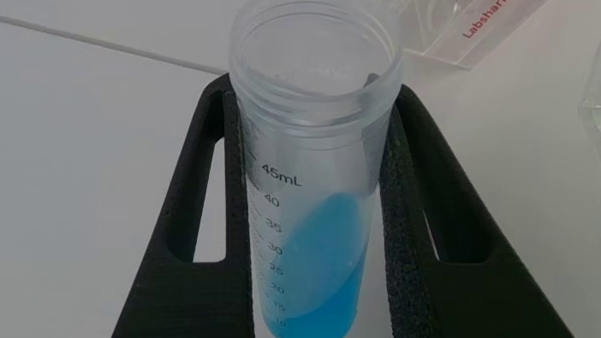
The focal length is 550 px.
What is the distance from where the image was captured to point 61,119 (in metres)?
0.34

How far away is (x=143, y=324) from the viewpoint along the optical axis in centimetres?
7.2

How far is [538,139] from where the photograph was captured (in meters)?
0.32

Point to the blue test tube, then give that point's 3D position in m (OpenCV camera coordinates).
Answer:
[312,186], at (0.002, 0.003, 0.116)

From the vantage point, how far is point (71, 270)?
30.3 cm

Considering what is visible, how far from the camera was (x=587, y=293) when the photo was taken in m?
0.28

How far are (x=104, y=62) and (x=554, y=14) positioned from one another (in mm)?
283

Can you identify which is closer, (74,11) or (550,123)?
(550,123)

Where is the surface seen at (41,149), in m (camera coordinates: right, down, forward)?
(-0.157, -0.012, 0.323)

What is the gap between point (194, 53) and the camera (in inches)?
15.66

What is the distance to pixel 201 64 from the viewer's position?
1.302ft

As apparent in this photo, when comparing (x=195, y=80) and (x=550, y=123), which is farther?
(x=195, y=80)

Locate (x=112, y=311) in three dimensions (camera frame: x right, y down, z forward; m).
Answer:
(-0.103, 0.077, 0.302)

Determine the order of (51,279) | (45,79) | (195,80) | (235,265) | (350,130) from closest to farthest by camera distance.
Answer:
1. (235,265)
2. (350,130)
3. (51,279)
4. (45,79)
5. (195,80)

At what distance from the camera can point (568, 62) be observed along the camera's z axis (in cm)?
30.4

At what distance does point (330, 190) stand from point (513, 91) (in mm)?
260

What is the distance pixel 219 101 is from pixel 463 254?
0.196 ft

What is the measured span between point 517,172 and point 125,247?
0.764 feet
